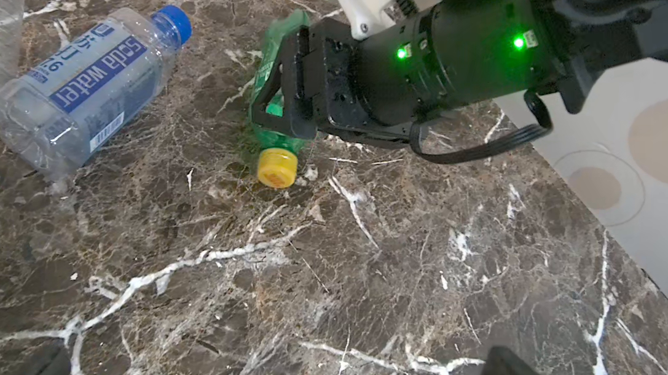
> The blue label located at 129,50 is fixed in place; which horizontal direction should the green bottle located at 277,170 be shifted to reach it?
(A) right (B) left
B
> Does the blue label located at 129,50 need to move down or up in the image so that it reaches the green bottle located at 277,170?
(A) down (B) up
A
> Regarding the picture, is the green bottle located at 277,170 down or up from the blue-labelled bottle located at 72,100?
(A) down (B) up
A
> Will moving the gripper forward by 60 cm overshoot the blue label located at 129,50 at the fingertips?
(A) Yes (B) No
A
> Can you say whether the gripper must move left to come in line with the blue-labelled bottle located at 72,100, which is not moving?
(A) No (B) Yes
B
